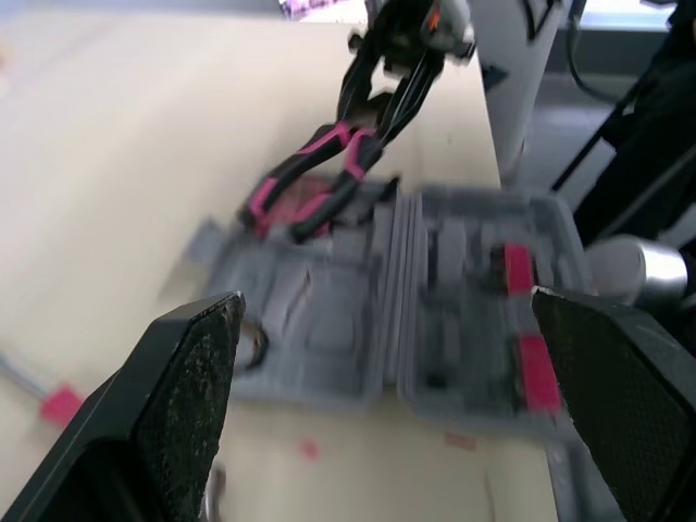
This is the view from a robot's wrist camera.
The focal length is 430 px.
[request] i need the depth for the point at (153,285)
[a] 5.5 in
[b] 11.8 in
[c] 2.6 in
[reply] [b]
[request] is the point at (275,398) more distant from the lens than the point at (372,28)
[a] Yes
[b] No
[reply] [b]
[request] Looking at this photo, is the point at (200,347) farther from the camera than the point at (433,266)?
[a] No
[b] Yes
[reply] [a]
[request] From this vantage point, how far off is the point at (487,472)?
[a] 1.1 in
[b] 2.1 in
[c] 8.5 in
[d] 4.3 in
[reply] [c]
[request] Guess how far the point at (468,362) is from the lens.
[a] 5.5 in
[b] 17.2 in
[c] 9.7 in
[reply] [c]
